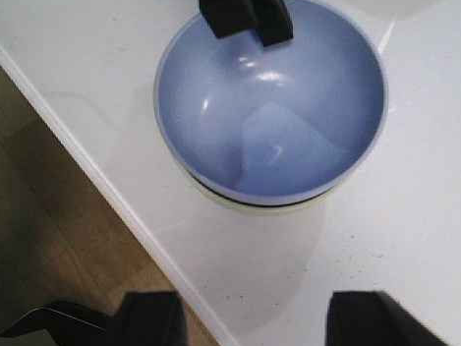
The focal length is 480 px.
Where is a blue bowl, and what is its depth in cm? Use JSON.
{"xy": [270, 125], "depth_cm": 37.0}
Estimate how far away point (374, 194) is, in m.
0.374
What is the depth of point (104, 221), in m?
1.281
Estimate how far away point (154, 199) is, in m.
0.365
